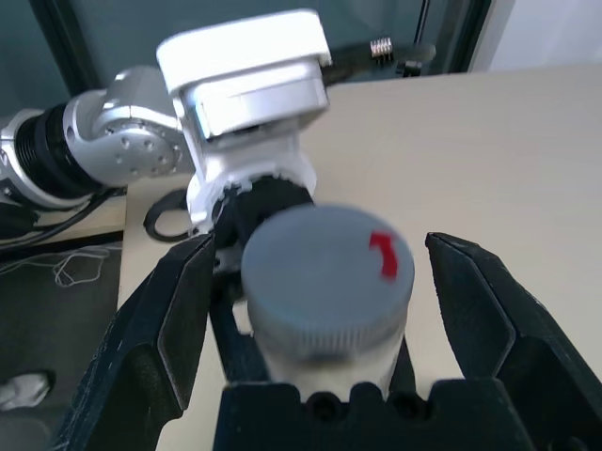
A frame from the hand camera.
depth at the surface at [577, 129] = 0.619 m
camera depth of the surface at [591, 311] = 0.364 m
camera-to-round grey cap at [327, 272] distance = 0.106 m
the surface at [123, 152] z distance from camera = 0.226 m
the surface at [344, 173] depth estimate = 0.517 m
